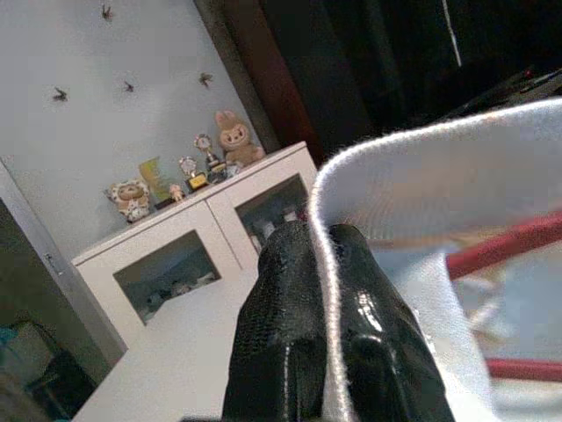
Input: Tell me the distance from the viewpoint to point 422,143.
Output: It's about 72 millimeters away.
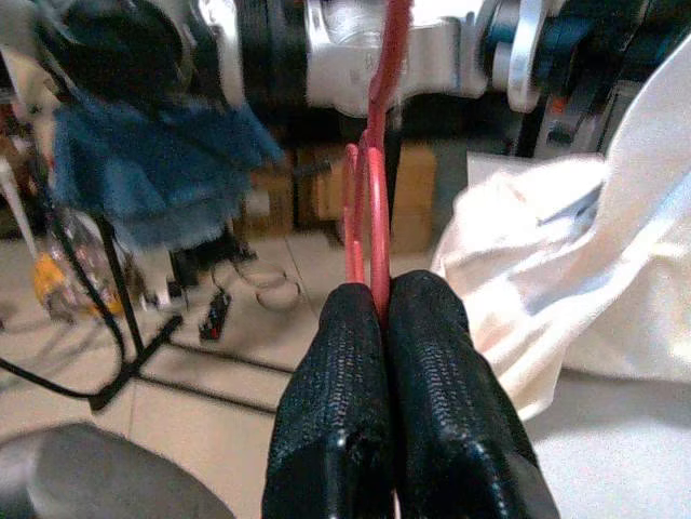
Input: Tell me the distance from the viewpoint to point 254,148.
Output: It's about 888 millimeters away.
